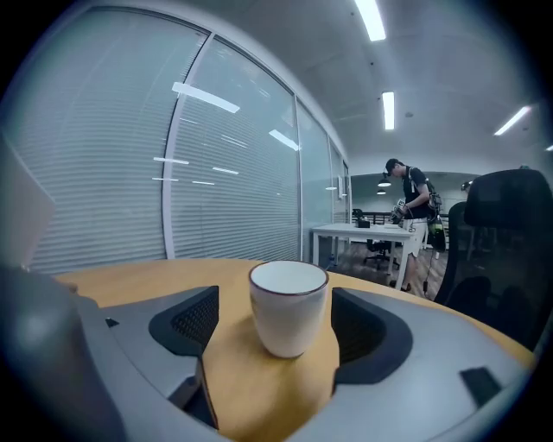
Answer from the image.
distance camera to the white cup @ (288, 306): 91 mm
pixel (165, 181) observed depth: 426 mm
nearer the camera, pixel (237, 173) or pixel (292, 179): Pixel (237, 173)
pixel (210, 220) range from camera: 618 mm
depth order pixel (222, 132) vs pixel (345, 134) - farther: Pixel (345, 134)
pixel (179, 251) z distance from camera: 504 mm
pixel (165, 181) distance from the white cup @ (288, 306): 615 mm
point-to-point distance pixel (345, 134)–pixel (210, 220): 4000 mm
